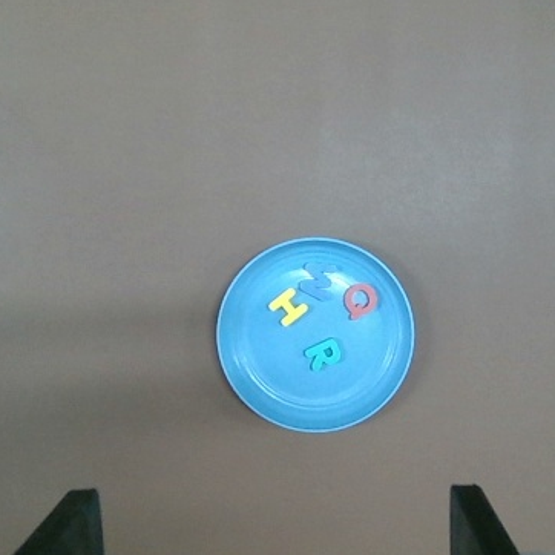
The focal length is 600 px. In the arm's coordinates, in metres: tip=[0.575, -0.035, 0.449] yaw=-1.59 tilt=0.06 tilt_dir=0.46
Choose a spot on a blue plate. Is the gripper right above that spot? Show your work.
Blue plate: pixel (315, 321)
Where the gripper would land: (313, 308)
Offset right in the picture ≈ 0.001 m
Offset up in the picture ≈ -0.013 m
Picture right, in the arm's axes = (cos(yaw), sin(yaw)) = (cos(-1.59), sin(-1.59)) = (-0.019, -1.000)
Picture up, in the arm's axes = (-sin(yaw), cos(yaw)) = (1.000, -0.019)
Move = offset right × picture right + offset up × picture up = 0.001 × (-0.019, -1.000) + (-0.013) × (1.000, -0.019) = (-0.013, -0.001) m
Target = tip + move = (0.575, -0.035) + (-0.013, -0.001) = (0.562, -0.036) m
Distance to move = √((-0.013)² + (-0.001)²) = 0.013 m
Lined up (within 0.02 m)? 0.013 < 0.02, so yes
